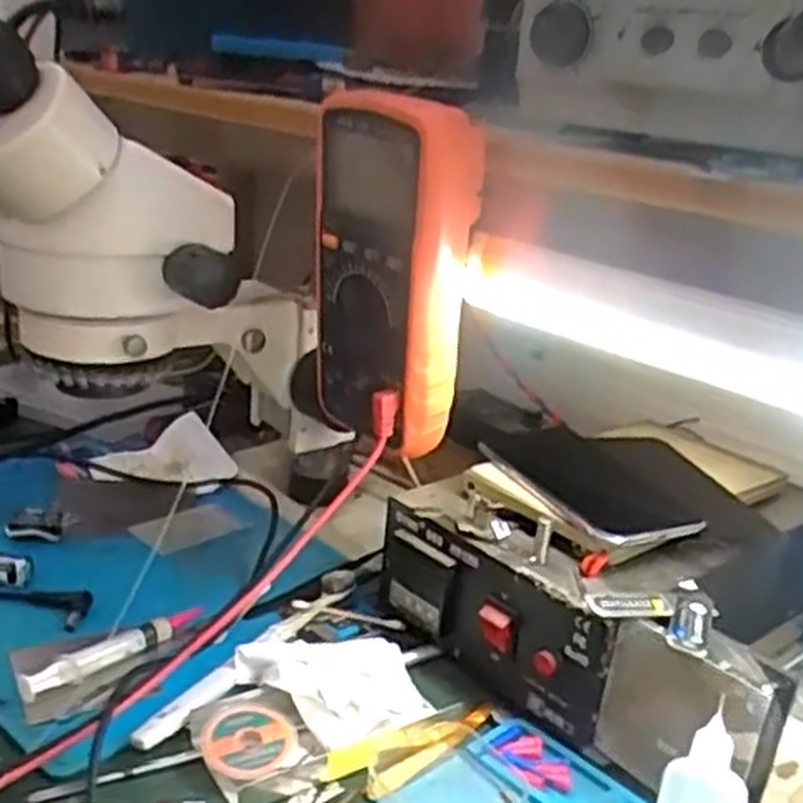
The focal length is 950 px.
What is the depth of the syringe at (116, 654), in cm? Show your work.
Opposite edges: (19, 690), (200, 612)
Actual size: about 11.0 cm
Size in pixels = sqrt((200 - 19)^2 + (690 - 612)^2) = 197 px
Depth = focal length * actual size / size in pixels = 950 * 11.0 / 197 = 53.0 cm
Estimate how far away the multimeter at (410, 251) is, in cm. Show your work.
Opposite edges: (424, 99), (403, 458)
Actual size: about 18.8 cm
Size in pixels = sqrt((424 - 403)^2 + (458 - 99)^2) = 360 px
Depth = focal length * actual size / size in pixels = 950 * 18.8 / 360 = 49.6 cm
